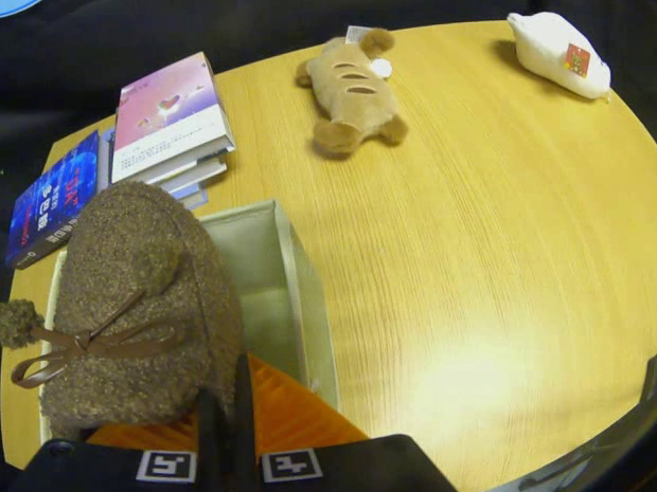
Along the camera's viewing axis, the table at (x=495, y=252) is 348 mm out.
Of the fuzzy brown shoe at (x=140, y=304) and the spot at (x=382, y=239), the one farther from the camera is the spot at (x=382, y=239).
Straight-line distance, the spot at (x=493, y=128) to the table at (x=495, y=252): 212 mm.
The camera is separated from the spot at (x=283, y=176) by 438 mm.
As far as I can tell, the spot at (x=404, y=317) is 332 mm from the camera.
